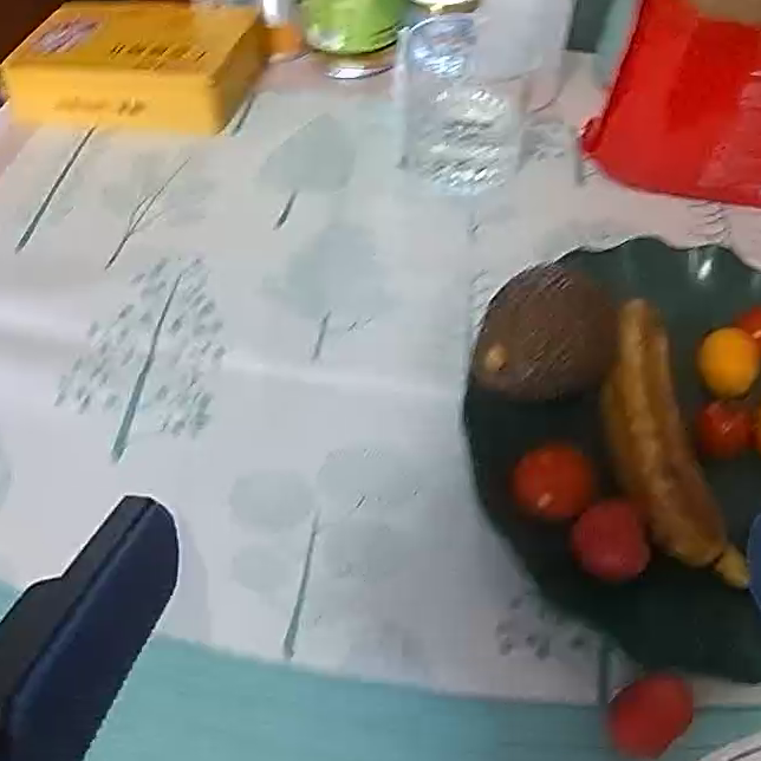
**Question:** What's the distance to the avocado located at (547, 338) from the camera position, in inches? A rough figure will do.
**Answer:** 12 inches

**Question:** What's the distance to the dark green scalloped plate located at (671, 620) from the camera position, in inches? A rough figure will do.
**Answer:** 11 inches

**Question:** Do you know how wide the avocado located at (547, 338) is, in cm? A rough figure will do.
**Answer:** 6 centimetres

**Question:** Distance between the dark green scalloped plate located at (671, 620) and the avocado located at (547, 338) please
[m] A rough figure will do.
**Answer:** 0.13 metres

